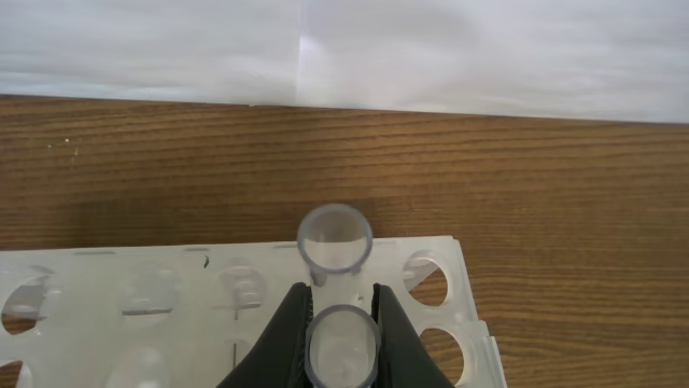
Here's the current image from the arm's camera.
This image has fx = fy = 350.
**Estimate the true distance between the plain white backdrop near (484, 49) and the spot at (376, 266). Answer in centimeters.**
18.9

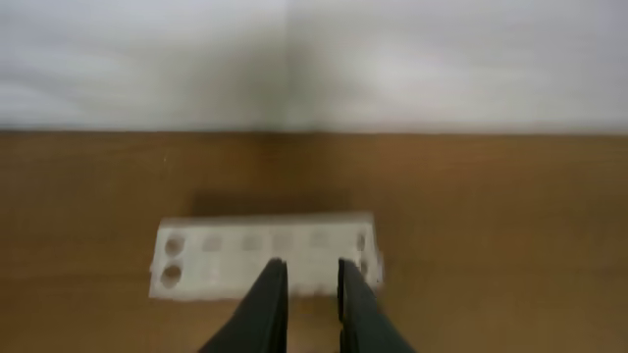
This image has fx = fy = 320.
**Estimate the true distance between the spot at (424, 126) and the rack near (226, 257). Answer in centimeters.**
29.2

